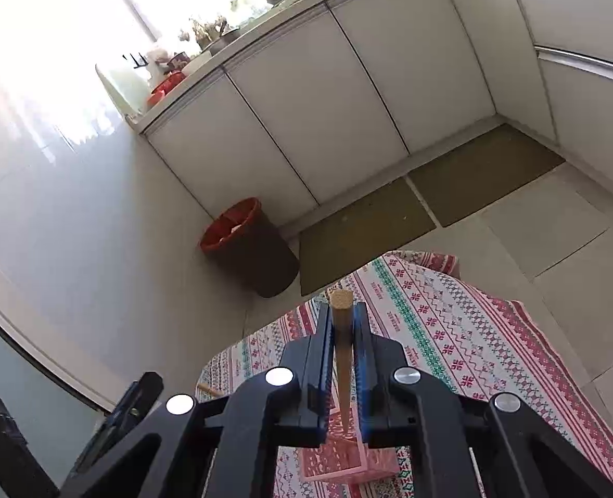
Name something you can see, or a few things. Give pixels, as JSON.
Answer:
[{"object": "pink basket", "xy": [344, 464]}]

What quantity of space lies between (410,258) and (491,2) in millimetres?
764

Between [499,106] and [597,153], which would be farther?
[499,106]

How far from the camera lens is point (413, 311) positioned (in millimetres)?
465

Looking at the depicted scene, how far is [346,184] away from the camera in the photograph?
1.225 meters

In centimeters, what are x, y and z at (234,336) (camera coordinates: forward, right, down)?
(105.8, -25.1, 30.1)

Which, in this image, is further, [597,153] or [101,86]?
[101,86]

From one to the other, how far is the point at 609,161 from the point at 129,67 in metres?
1.727

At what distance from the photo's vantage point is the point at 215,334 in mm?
982

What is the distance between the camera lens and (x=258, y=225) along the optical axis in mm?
1050

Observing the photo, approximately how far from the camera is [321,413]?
0.071 metres

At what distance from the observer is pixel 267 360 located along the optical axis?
1.853ft

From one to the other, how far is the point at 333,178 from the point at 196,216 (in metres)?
0.552

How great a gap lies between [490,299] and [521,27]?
2.355 feet

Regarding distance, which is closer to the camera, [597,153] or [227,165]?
[597,153]

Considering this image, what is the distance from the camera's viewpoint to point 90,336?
56.7 cm

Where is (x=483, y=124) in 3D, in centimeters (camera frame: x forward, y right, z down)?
(105.8, 69.1, -49.2)

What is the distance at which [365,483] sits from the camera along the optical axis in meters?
0.315
